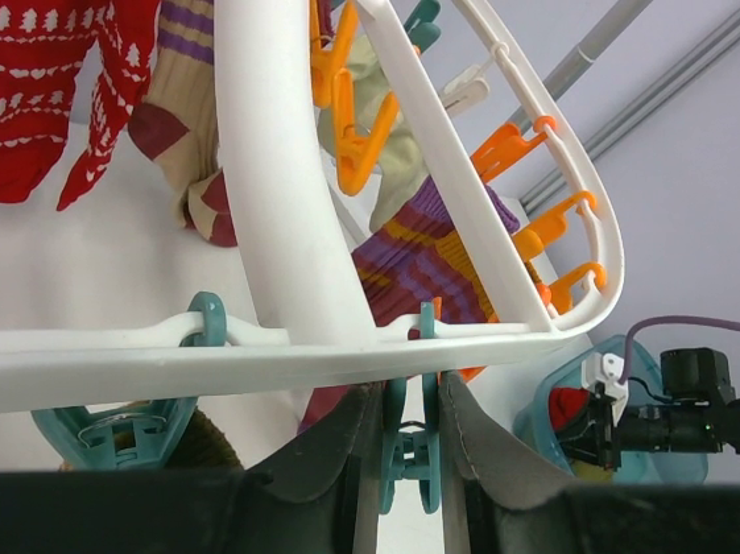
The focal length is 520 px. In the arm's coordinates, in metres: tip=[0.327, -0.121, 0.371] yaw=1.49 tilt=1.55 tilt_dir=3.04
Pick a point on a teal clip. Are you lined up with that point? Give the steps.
Teal clip: pixel (409, 462)
Spot straight below the gripper: (409, 383)
Error right in the picture ≈ 0.001 m
Error up in the picture ≈ -0.022 m
Picture right, in the arm's axes = (cos(yaw), sin(yaw)) = (cos(1.49), sin(1.49)) = (0.081, 0.997)
Picture up, in the arm's axes = (-sin(yaw), cos(yaw)) = (-0.997, 0.081)
Move = error right · picture right + error up · picture up = 0.001 · (0.081, 0.997) + (-0.022) · (-0.997, 0.081) = (0.022, -0.001) m
Target = tip + move = (0.327, -0.121) + (0.022, -0.001) = (0.349, -0.122) m
Distance to move = √(0.022² + (-0.001)²) = 0.022 m
Lined up (within 0.02 m)? 0.022 ≥ 0.02, so no
